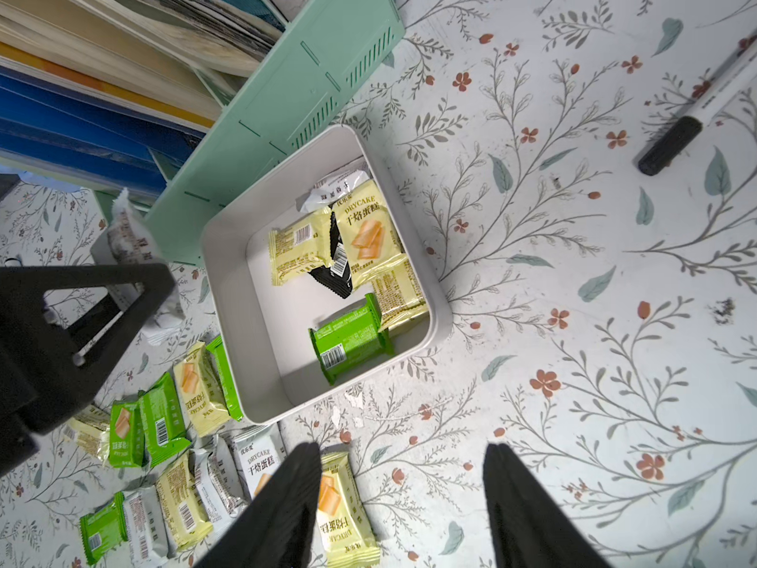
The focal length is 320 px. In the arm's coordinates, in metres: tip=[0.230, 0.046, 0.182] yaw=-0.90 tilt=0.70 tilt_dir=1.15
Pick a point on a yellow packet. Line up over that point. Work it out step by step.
Yellow packet: pixel (300, 245)
Where the gripper would land: (484, 377)
Gap right in the picture: about -0.162 m
Gap up in the picture: about 0.107 m
Picture right, in the arm's axes = (cos(yaw), sin(yaw)) = (cos(-0.90), sin(-0.90)) = (0.622, -0.783)
Picture up, in the arm's axes = (-sin(yaw), cos(yaw)) = (0.783, 0.622)
Move = gap right * picture right + gap up * picture up = -0.162 * (0.622, -0.783) + 0.107 * (0.783, 0.622) = (-0.017, 0.193) m
Goal = tip + move = (0.230, 0.046) + (-0.017, 0.193) = (0.213, 0.239) m
Distance to move = sqrt((-0.017)^2 + 0.193^2) = 0.194 m
Lined up to begin with (within 0.02 m)? 0.194 >= 0.02, so no
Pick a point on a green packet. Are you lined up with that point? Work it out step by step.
Green packet: pixel (161, 411)
Where the gripper would land: (484, 377)
Gap right in the picture: about -0.360 m
Gap up in the picture: about -0.054 m
Picture right, in the arm's axes = (cos(yaw), sin(yaw)) = (cos(-0.90), sin(-0.90)) = (0.622, -0.783)
Picture up, in the arm's axes = (-sin(yaw), cos(yaw)) = (0.783, 0.622)
Move = gap right * picture right + gap up * picture up = -0.360 * (0.622, -0.783) + (-0.054) * (0.783, 0.622) = (-0.266, 0.248) m
Goal = tip + move = (0.230, 0.046) + (-0.266, 0.248) = (-0.036, 0.294) m
Distance to move = sqrt((-0.266)^2 + 0.248^2) = 0.364 m
Lined up (within 0.02 m)? 0.364 >= 0.02, so no
